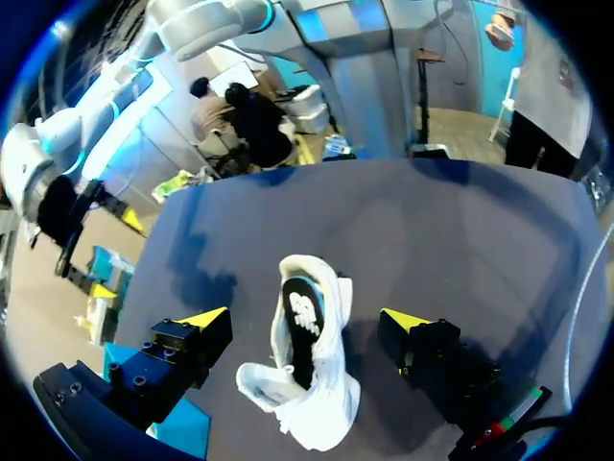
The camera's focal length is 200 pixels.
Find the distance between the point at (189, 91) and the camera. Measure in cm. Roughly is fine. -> approx. 134 cm
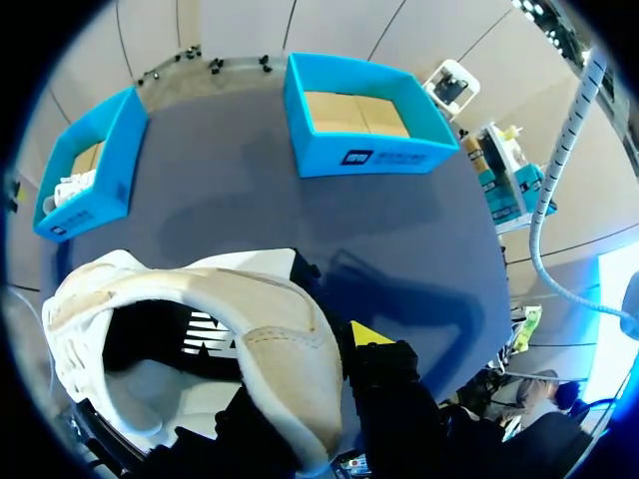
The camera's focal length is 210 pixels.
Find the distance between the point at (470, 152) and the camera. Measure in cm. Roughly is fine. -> approx. 123 cm
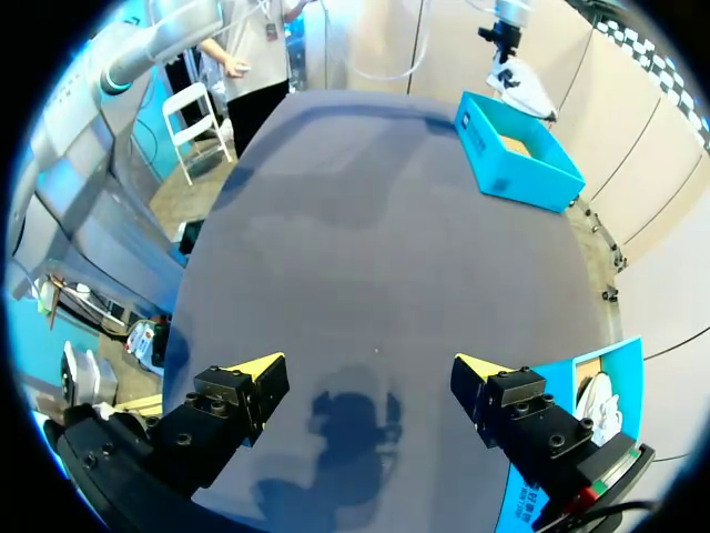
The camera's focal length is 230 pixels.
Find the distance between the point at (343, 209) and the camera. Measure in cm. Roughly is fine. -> approx. 45 cm
